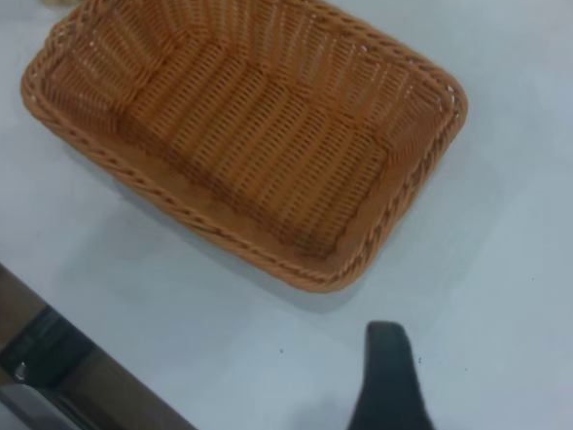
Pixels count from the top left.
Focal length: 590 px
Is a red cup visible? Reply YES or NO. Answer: NO
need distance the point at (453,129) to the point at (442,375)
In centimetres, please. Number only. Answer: 19.2
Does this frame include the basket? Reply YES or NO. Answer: YES
